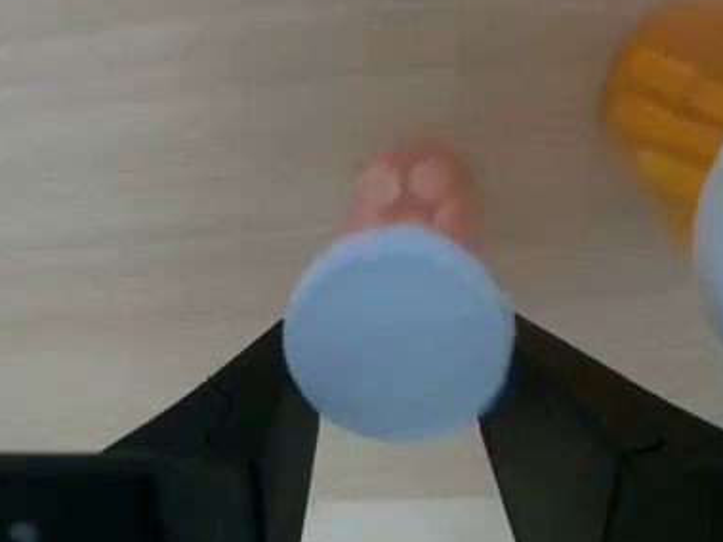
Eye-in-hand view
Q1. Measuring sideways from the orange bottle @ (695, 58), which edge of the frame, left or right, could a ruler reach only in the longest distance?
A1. Left

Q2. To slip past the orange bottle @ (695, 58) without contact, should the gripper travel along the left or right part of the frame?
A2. Left

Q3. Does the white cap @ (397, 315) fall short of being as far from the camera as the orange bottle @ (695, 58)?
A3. Yes

